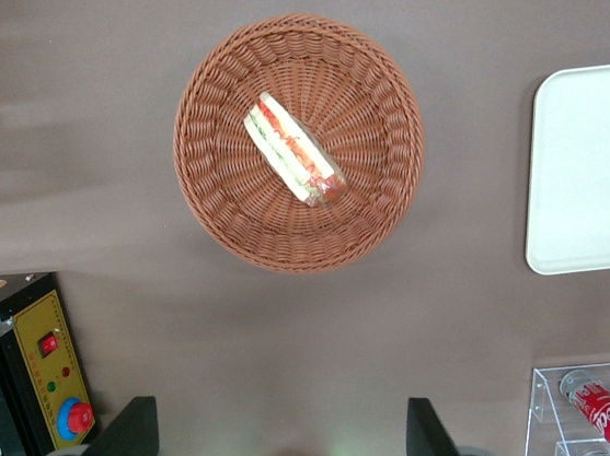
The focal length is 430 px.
<question>If only a small saucer is free to put one down on, which would fit on it more easily, the basket near (226, 208) or the sandwich near (292, 149)?</question>
<answer>the sandwich</answer>
<question>Which one is the better candidate to be covered up by placing the other over it, the sandwich near (292, 149) or the basket near (226, 208)?</question>
<answer>the sandwich</answer>
<question>After turning this image 90 degrees to the left, is the tray near (599, 174) in the bottom or top half?</question>
<answer>top</answer>
